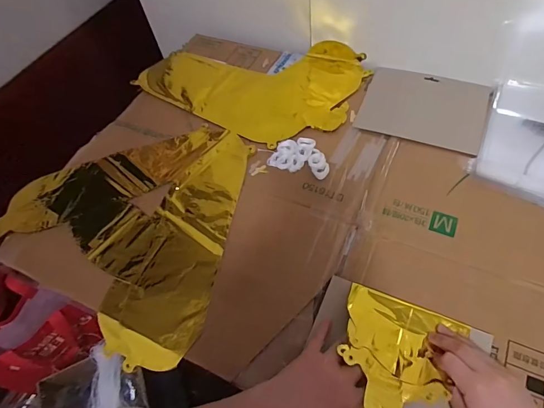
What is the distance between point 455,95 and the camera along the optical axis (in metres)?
0.655

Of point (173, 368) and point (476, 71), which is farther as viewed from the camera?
point (476, 71)

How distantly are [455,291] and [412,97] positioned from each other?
1.177 feet

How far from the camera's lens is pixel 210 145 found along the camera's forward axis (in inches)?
24.48

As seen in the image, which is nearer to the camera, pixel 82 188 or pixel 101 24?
pixel 82 188

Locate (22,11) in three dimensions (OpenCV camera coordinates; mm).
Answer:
(-635, -488, 970)

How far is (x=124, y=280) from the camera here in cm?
51.1

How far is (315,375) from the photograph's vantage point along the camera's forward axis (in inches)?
14.95

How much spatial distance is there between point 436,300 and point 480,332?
2.25 inches

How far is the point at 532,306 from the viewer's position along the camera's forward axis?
43.1 centimetres

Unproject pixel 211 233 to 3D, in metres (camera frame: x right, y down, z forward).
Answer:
(-0.086, 0.043, 0.530)

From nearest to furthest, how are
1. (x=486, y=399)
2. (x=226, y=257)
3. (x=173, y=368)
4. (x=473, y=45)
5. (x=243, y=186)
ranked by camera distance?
(x=486, y=399), (x=173, y=368), (x=226, y=257), (x=243, y=186), (x=473, y=45)

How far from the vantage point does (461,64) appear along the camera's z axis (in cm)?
65.9

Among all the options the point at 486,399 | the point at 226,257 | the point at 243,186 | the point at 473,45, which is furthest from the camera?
the point at 473,45

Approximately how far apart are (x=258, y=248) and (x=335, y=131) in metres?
0.243

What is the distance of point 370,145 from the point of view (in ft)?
1.924

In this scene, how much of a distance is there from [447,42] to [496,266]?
0.411m

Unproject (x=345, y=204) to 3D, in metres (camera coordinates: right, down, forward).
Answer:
(0.107, 0.002, 0.536)

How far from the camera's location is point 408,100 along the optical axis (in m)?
0.651

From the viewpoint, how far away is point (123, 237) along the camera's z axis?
0.544 m

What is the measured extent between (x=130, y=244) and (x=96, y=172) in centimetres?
16.8

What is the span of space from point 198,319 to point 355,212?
10.19 inches

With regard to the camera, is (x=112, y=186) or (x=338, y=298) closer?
(x=338, y=298)
